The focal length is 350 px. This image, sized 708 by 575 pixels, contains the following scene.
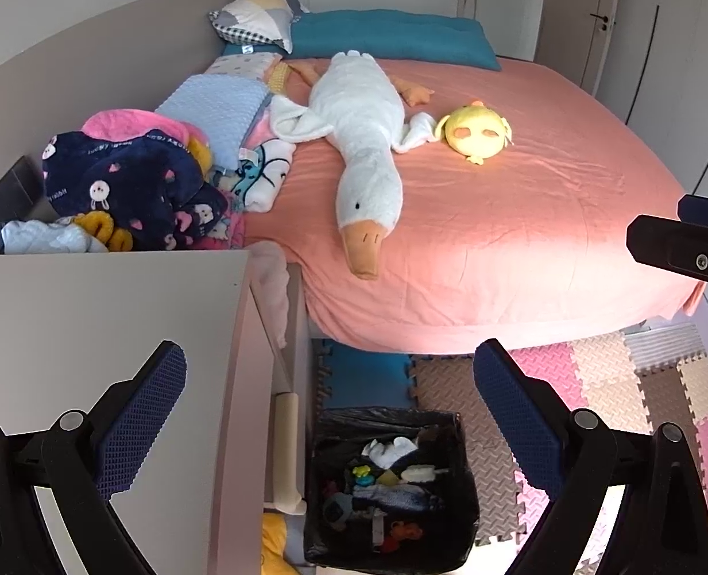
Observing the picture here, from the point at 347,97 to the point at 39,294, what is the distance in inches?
32.32

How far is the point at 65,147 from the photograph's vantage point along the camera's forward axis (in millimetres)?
409

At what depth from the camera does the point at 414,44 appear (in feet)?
4.594

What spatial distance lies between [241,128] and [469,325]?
0.751 metres

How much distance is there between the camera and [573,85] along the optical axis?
56.42 inches

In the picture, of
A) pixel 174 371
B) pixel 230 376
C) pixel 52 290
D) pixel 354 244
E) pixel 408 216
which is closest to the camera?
pixel 174 371

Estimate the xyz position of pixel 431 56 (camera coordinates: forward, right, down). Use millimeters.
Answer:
(1439, 399, -1115)

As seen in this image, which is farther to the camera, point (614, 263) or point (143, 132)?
point (614, 263)

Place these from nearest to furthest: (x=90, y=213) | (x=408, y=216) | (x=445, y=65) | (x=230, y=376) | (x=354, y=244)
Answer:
(x=230, y=376) < (x=90, y=213) < (x=354, y=244) < (x=408, y=216) < (x=445, y=65)

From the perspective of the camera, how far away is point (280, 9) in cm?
130.3

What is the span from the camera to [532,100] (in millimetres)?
1231

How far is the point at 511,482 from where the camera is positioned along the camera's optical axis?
2.643ft

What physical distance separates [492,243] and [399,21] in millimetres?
1378

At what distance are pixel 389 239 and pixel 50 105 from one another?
30.14 inches

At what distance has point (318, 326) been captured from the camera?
892 millimetres

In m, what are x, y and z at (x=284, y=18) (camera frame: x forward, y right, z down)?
(1.314, -0.317, -1.278)

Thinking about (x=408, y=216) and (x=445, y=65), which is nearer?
(x=408, y=216)

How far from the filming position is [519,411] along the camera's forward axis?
0.080m

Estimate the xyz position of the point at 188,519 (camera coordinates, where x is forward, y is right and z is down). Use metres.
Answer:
(0.170, -0.099, 0.149)

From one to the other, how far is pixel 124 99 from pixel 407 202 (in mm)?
782

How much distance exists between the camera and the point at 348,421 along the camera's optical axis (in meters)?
0.742

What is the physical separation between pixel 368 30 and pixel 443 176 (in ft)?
3.541

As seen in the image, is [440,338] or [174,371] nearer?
[174,371]
